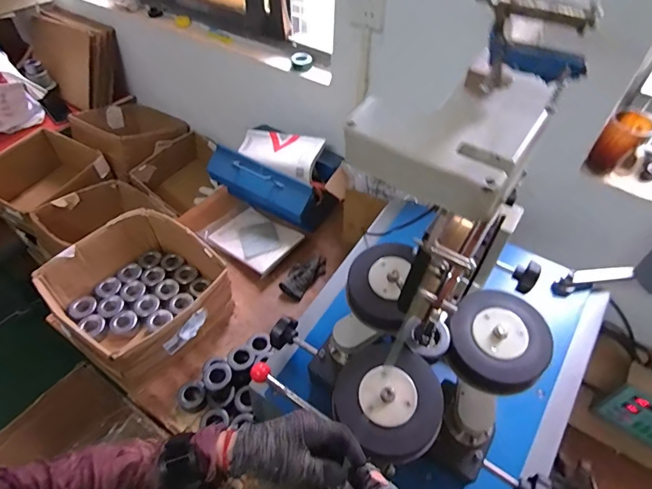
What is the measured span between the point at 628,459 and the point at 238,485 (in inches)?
31.71

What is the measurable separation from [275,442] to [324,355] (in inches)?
11.16

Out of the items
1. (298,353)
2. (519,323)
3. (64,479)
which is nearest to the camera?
(64,479)

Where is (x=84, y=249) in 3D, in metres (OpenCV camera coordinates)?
(-0.587, 0.013, 0.974)

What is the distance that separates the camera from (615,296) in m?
1.006

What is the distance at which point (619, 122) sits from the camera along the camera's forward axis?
2.546ft

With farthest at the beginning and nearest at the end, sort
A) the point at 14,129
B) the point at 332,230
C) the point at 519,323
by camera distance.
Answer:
the point at 14,129
the point at 332,230
the point at 519,323

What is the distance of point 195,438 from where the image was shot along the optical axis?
41.3 cm

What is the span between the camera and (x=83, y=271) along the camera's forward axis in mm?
985

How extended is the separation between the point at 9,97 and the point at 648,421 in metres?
2.091

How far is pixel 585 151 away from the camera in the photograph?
845mm

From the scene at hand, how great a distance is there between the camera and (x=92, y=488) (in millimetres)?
377

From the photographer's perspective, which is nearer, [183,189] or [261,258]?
[261,258]

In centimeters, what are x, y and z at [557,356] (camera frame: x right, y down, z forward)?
(42.9, 20.9, 74.5)

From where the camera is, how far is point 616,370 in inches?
36.11

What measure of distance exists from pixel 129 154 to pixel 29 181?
1.380 ft

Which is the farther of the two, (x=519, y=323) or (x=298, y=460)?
(x=519, y=323)

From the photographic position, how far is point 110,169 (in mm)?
1422

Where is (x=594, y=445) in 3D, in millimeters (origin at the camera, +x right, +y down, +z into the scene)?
(579, 434, 866)

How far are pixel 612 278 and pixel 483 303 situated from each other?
409 mm

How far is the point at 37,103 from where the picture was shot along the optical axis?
153.1cm

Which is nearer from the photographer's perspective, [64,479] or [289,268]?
[64,479]

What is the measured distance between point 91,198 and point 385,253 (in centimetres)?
116.2
